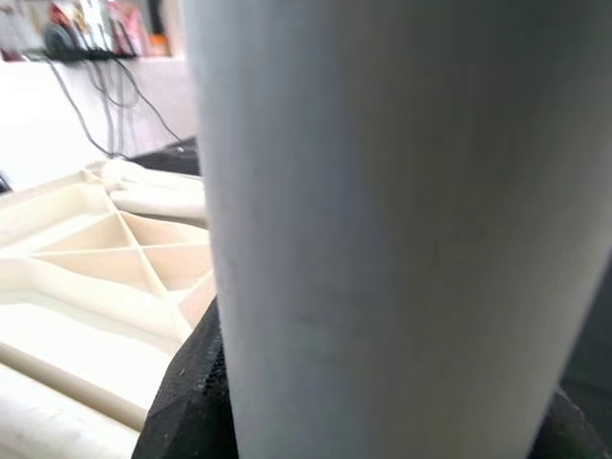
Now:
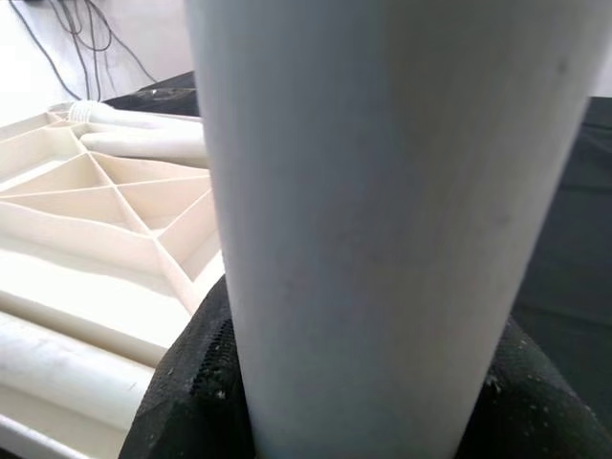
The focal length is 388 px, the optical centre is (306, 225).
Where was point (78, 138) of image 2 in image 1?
[109, 196]
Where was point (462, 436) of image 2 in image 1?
out of view
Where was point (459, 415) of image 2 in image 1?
out of view
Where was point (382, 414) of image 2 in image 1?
out of view
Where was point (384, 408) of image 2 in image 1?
out of view
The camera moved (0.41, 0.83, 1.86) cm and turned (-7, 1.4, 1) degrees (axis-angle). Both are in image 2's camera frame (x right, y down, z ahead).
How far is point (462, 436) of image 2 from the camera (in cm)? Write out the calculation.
Same point in image 1: out of view, so can't triangulate
Depth ~ 6.1 cm
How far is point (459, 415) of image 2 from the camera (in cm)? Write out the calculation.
Same point in image 1: out of view, so can't triangulate
Depth ~ 5.7 cm
